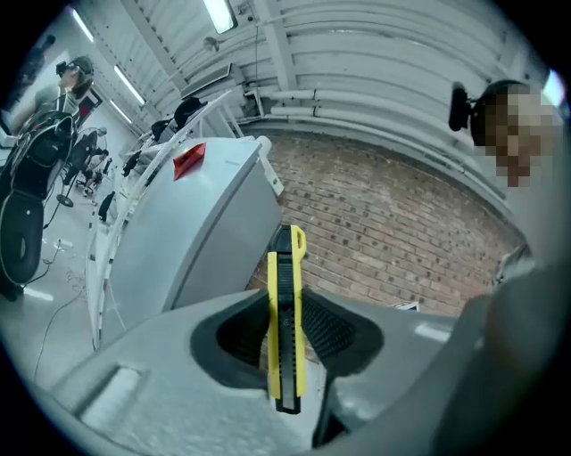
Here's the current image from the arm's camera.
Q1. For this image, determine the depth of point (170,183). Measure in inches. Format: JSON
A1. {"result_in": 16.3}

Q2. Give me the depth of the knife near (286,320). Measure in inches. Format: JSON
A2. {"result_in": 3.8}

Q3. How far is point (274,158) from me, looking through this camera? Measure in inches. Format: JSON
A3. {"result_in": 48.0}

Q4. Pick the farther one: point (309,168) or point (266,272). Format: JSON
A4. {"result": "point (309,168)"}

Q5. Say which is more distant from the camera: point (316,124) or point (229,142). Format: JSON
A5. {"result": "point (316,124)"}

